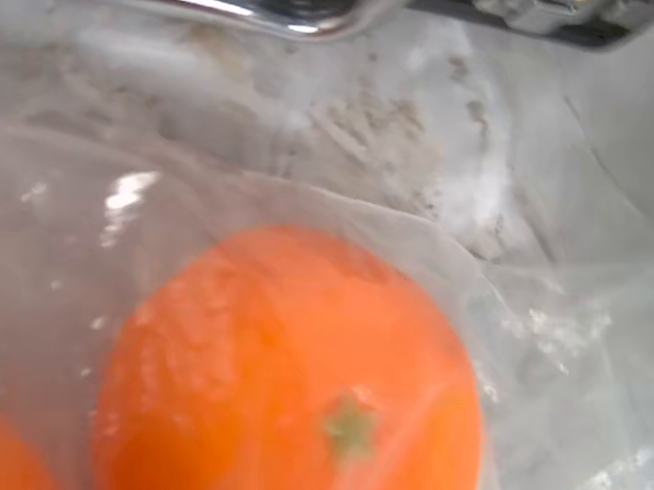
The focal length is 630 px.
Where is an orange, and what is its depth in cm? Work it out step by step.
Position in the image: (291, 419)
Edges: (93, 438), (480, 438)
Apparent size = 480 - 93 = 387 px
Physical size: about 6.9 cm
Depth = focal length * physical size / apparent size = 630 * 6.9 / 387 = 11.2 cm
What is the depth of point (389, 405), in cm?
10.8
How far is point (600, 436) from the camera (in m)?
0.182
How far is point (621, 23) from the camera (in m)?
0.178
